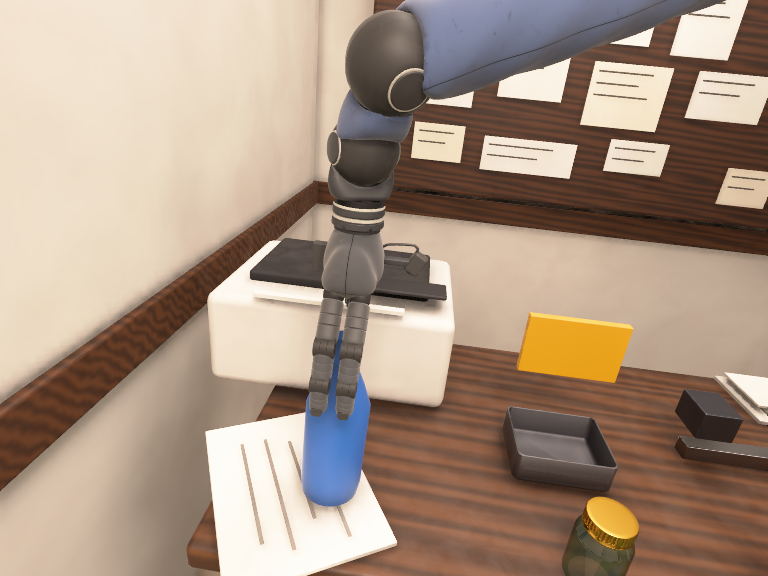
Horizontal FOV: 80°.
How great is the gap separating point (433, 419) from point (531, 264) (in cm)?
142.4

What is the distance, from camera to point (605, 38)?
1.363 ft

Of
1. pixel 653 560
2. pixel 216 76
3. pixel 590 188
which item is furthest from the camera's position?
pixel 590 188

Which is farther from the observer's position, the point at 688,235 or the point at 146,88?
the point at 688,235

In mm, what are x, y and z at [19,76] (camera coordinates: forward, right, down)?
(539, -427, -248)

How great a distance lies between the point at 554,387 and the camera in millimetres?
951

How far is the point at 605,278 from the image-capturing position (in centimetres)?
206.7

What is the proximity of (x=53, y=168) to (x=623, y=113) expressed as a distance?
5.970ft

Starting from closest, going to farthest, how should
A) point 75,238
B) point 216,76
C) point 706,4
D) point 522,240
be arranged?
point 706,4, point 75,238, point 216,76, point 522,240

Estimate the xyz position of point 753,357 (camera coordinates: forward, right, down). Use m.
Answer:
(2.140, 1.720, 0.324)

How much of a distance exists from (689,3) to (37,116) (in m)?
0.720

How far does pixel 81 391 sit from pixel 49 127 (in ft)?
1.208

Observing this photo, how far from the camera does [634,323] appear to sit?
2135 millimetres

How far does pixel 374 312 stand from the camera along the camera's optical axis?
774 mm

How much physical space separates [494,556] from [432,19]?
23.95 inches

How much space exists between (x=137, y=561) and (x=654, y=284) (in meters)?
2.124

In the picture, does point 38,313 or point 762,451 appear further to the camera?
point 762,451

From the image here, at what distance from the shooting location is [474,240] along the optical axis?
2.062 m

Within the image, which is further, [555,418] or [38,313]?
[555,418]

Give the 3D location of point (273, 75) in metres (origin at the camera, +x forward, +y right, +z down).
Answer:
(1.373, -0.330, -0.635)

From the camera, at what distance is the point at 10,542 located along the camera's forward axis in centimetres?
61.1

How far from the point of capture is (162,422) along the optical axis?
0.973m

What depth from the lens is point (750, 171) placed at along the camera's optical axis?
1.765 m
